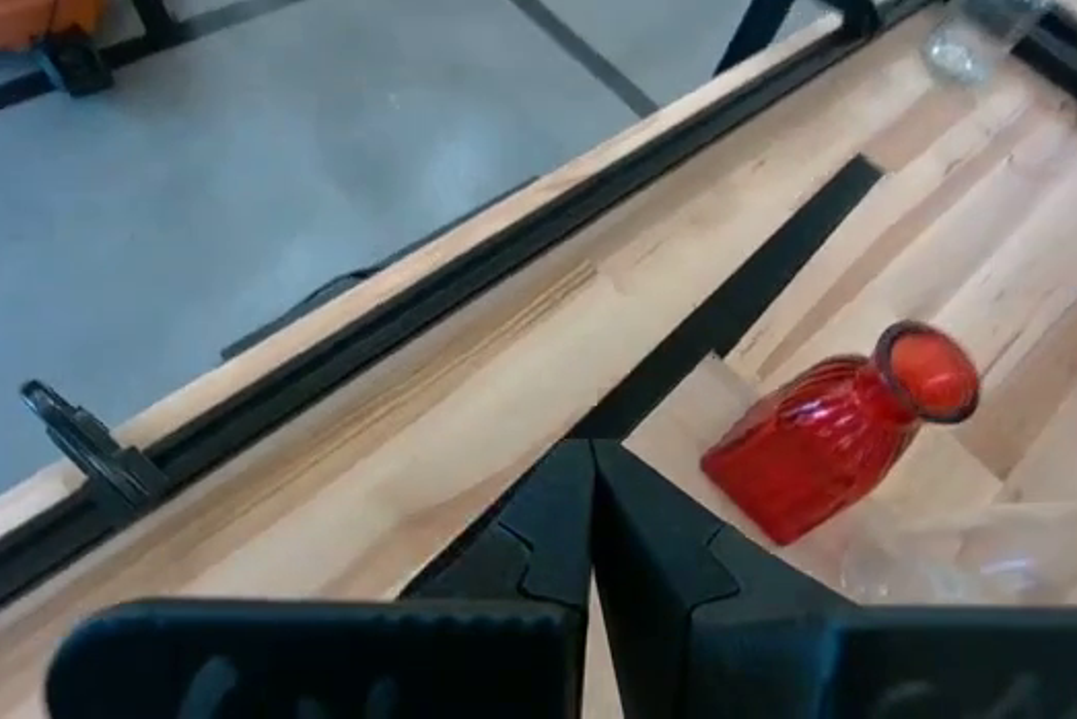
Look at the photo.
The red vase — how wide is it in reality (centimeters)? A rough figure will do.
5 cm

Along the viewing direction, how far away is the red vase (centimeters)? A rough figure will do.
25 cm

